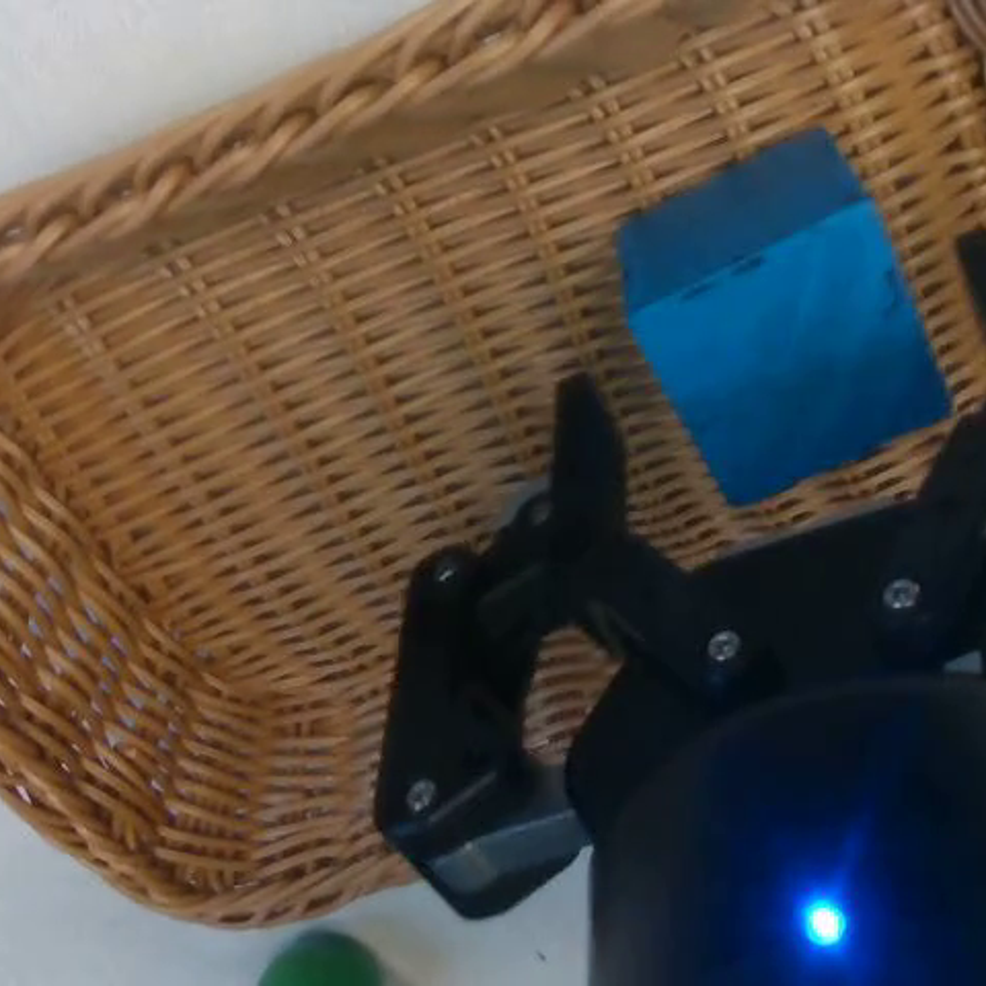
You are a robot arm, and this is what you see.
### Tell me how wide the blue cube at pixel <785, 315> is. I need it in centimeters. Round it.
5

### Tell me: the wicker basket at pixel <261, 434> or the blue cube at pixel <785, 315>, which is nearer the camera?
blue cube

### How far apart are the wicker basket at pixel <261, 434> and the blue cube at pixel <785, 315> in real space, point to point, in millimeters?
140

